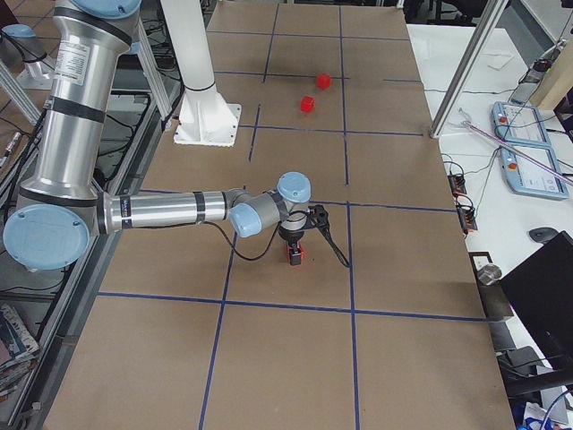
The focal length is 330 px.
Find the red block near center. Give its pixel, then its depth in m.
(307, 103), 1.518 m
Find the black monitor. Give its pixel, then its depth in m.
(540, 291), 0.859 m
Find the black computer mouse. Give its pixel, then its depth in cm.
(542, 235), 125.7 cm
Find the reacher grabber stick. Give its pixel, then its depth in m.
(467, 123), 1.641 m
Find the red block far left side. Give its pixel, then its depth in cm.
(323, 80), 162.1 cm
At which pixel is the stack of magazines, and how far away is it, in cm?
(19, 350), 152.3 cm
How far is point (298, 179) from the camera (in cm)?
75.5
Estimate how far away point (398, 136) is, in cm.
145.1
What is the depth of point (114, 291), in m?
1.041
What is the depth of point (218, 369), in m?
0.913
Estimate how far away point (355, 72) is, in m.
1.725
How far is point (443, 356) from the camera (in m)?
0.932
